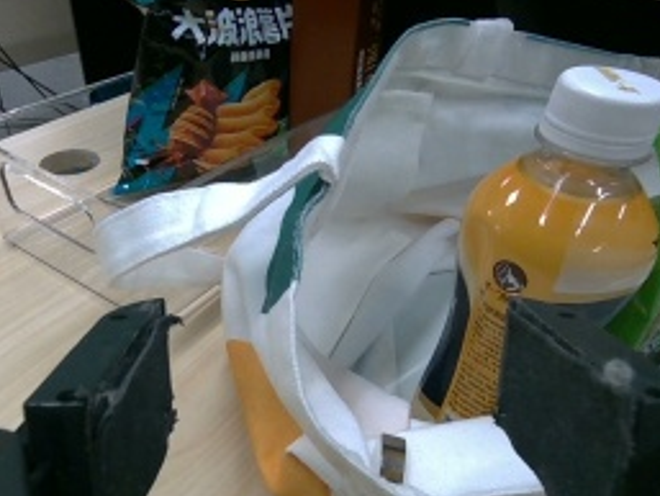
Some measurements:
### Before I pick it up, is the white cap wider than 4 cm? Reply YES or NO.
NO

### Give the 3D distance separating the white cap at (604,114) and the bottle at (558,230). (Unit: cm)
3.3 cm

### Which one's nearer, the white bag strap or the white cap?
the white cap

